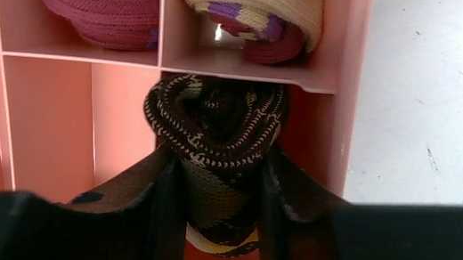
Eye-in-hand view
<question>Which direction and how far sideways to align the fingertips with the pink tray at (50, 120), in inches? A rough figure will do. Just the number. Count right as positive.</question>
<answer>-3</answer>
